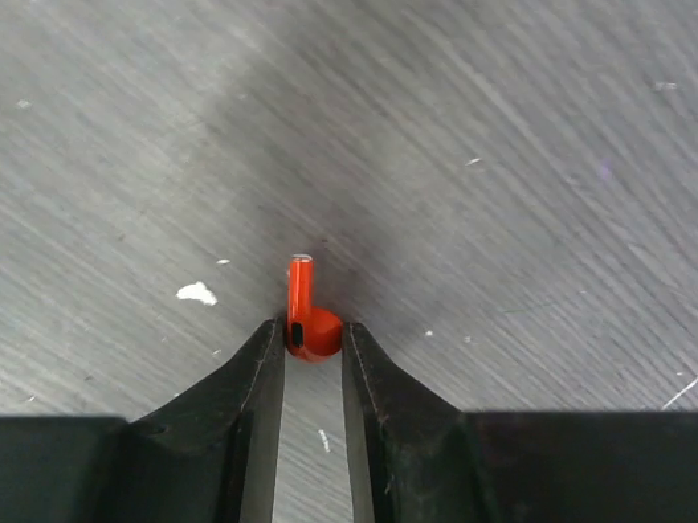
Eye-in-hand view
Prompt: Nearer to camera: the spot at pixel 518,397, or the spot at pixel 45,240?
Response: spot at pixel 45,240

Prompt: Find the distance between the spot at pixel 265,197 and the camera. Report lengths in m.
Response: 0.134

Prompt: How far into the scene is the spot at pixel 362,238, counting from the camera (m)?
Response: 0.140

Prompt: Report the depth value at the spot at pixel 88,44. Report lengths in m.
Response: 0.116

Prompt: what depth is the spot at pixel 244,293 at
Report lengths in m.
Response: 0.144

